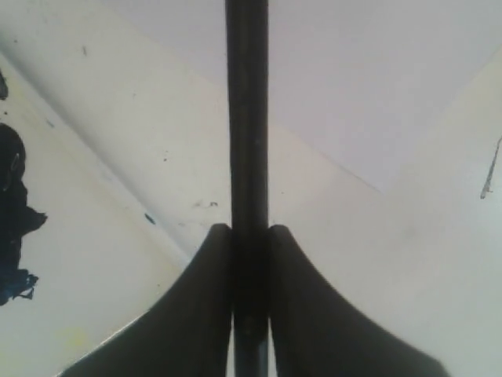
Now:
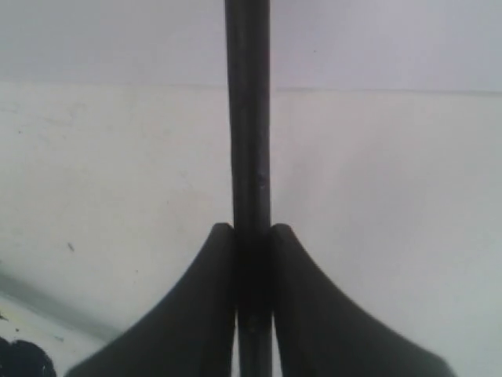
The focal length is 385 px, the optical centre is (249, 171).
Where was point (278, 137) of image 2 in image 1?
[287, 18]
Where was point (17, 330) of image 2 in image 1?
[8, 111]
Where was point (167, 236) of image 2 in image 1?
[170, 71]
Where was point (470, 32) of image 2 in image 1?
out of view
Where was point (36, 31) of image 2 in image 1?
out of view
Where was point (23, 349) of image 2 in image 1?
[6, 131]
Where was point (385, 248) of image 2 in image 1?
[338, 142]
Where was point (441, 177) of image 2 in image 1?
[396, 98]
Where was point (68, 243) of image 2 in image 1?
[83, 46]
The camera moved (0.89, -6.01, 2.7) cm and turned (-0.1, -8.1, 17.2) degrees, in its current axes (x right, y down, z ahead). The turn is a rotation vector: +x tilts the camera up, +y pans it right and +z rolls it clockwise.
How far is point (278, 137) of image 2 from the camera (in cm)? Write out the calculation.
Same point in image 1: (287, 18)
Lens distortion: small
With the camera's turn undone = (287, 18) rotated by (0.1, 8.1, -17.2) degrees = (294, 2)
Disparity in y = 2 - 137 = -135 px
Pixels from centre = 2 - 171 = -169 px
Depth = (focal length * move down - pixels from centre * move ahead) / disparity = (385 * (-6.01) - (-169) * 2.7) / (-135) = (-2313.85 - (-456.3)) / (-135) = -1857.55 / (-135) = 13.8 cm
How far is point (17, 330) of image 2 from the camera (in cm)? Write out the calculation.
Same point in image 1: (8, 111)
Lens distortion: small
With the camera's turn undone = (8, 111) rotated by (0.1, 8.1, -17.2) degrees = (71, 176)
Disparity in y = 176 - 330 = -154 px
Pixels from centre = 176 - 171 = 5 px
Depth = (focal length * move down - pixels from centre * move ahead) / disparity = (385 * (-6.01) - 5 * 2.7) / (-154) = (-2313.85 - 13.5) / (-154) = -2327.35 / (-154) = 15.1 cm
